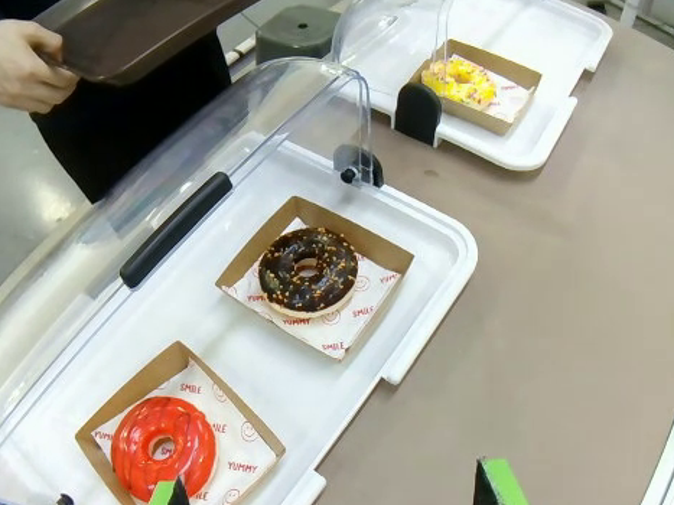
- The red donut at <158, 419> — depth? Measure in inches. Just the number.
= 16.6
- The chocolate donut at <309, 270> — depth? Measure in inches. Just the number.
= 19.1
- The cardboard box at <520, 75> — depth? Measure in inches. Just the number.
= 24.2
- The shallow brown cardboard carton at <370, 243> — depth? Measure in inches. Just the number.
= 19.9
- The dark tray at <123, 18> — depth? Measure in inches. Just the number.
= 18.9
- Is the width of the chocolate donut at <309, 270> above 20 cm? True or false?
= False
